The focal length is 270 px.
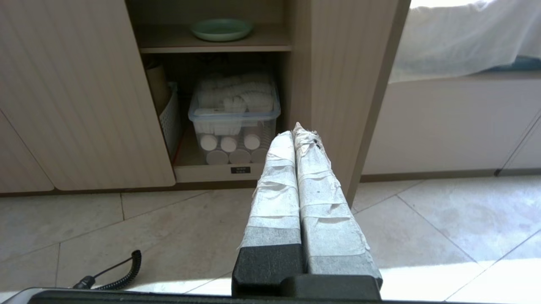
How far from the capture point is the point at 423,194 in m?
1.011

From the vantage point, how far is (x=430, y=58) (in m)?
0.813

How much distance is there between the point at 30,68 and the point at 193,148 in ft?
1.696

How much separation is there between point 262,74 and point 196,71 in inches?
11.37

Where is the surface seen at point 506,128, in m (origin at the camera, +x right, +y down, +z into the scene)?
(0.819, -0.090, 0.938)

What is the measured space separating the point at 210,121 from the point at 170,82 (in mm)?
364

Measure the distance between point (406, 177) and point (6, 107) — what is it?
4.302ft

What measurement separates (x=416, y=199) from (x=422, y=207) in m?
0.041

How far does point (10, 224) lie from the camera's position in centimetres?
87.7

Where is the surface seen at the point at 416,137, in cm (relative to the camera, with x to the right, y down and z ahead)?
(50.3, -5.7, 94.2)

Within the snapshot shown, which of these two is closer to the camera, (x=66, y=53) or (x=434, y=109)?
(x=66, y=53)

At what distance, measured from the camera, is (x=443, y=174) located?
1061mm

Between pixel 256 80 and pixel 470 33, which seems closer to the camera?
pixel 470 33

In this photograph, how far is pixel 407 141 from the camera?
3.117 ft

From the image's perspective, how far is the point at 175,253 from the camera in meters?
0.815

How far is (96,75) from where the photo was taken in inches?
27.42

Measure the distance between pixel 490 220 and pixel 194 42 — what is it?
1.155 metres

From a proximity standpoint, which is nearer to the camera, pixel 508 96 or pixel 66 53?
pixel 66 53

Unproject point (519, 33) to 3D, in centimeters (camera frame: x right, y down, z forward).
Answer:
(73.1, -35.6, 79.6)

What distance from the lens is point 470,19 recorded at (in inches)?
30.09

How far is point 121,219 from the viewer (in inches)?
35.74
